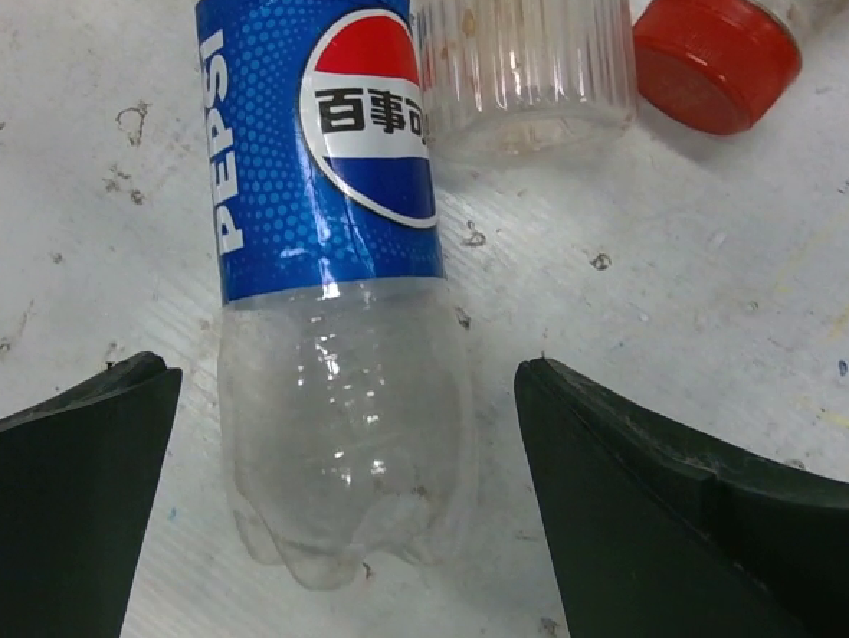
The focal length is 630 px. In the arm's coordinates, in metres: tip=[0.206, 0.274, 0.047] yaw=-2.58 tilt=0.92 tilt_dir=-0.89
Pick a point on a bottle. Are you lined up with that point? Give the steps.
Bottle: pixel (341, 360)
Where the gripper would land if lowered vertically: (344, 367)
Error right in the image ≈ 0.001 m
Error up in the image ≈ 0.002 m
Image right, in the arm's axes = (cos(yaw), sin(yaw)) = (cos(-2.58), sin(-2.58)) = (-0.846, -0.533)
Image up, in the arm's axes = (-sin(yaw), cos(yaw)) = (0.533, -0.846)
Move = error right × image right + error up × image up = 0.001 × (-0.846, -0.533) + 0.002 × (0.533, -0.846) = (0.000, -0.002) m
Goal = tip + move = (0.206, 0.274) + (0.000, -0.002) = (0.206, 0.272) m
Distance to move = √(0.000² + (-0.002)²) = 0.002 m
Lined up (within 0.02 m)? 0.002 < 0.02, so yes
